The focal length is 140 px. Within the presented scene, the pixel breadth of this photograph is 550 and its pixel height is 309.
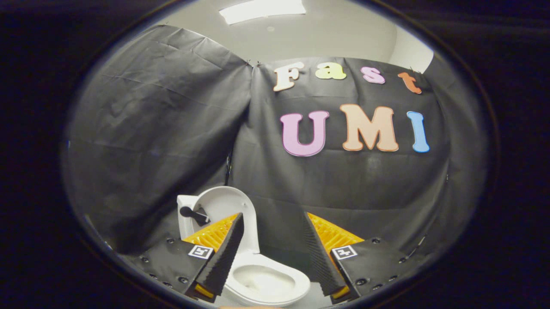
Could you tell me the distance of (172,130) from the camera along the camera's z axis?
0.56m

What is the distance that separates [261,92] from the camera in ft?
3.17

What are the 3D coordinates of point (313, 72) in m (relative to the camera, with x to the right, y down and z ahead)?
(0.255, -0.734, 0.816)

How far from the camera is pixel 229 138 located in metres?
0.89

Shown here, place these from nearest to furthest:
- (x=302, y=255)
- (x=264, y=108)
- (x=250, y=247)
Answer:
(x=250, y=247)
(x=302, y=255)
(x=264, y=108)

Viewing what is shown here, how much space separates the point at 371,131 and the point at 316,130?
0.31 m

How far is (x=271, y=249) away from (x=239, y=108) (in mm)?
1092

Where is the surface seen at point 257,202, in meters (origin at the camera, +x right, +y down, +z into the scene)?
(-0.129, 0.296, 0.809)

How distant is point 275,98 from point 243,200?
78.8 centimetres

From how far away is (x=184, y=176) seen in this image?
0.63 meters

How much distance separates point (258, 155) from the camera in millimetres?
879

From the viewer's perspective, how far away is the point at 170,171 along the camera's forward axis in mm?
558

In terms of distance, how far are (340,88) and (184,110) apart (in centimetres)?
94.3

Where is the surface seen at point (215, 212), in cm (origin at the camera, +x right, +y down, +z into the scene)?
(-25.2, 24.0, 49.0)

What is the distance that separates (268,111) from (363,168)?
2.356ft

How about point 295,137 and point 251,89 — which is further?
point 251,89

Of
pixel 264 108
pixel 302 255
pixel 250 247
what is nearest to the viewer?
pixel 250 247

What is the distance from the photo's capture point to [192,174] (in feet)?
2.20

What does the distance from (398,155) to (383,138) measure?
139 millimetres

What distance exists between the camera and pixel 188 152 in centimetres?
64.3

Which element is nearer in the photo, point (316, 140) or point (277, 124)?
point (316, 140)

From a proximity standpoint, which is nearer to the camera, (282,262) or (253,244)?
(253,244)

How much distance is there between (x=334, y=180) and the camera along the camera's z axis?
0.67 meters
